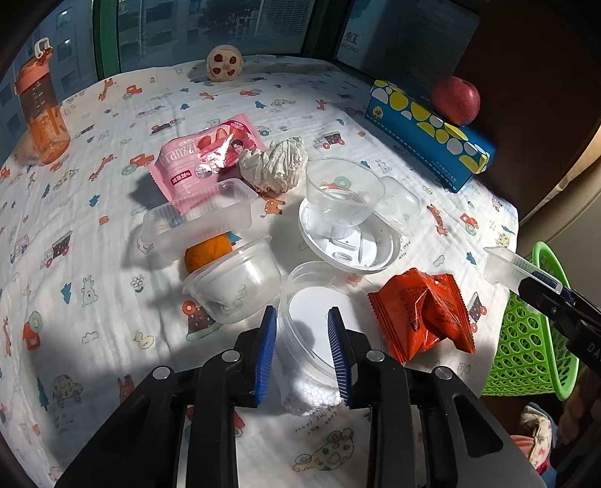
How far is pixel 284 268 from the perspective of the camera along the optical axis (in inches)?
7.29

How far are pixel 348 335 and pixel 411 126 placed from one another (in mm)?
348

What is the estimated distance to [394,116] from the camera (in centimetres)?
30.7

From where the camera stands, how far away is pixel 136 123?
25.6cm

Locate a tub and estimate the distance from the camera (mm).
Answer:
(233,285), 127 mm

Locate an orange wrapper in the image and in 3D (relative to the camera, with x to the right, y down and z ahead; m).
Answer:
(425, 319), at (0.088, 0.045, 0.142)

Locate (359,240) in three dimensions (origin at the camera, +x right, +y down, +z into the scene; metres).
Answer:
(0.054, -0.014, 0.204)

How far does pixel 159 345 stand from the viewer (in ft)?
0.439

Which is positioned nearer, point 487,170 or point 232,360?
point 232,360

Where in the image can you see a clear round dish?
[312,330]

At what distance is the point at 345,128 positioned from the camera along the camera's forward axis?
32.1cm

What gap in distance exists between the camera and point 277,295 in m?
0.152

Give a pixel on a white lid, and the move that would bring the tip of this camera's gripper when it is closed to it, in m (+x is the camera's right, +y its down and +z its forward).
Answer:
[349,255], offset (0.042, -0.035, 0.063)

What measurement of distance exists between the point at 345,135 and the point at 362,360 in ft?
1.058

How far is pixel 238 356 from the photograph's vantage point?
7.5 centimetres

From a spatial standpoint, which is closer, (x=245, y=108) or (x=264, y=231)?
(x=264, y=231)

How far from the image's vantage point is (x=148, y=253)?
0.546 feet

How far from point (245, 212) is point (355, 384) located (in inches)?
5.21

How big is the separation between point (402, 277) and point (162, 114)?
15.86 inches

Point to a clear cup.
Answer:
[344,188]

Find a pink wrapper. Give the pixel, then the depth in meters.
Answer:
(203, 158), 0.199 meters

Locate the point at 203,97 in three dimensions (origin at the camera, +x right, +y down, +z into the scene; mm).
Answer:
(-174, -284, 315)

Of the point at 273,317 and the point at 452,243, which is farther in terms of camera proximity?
the point at 452,243
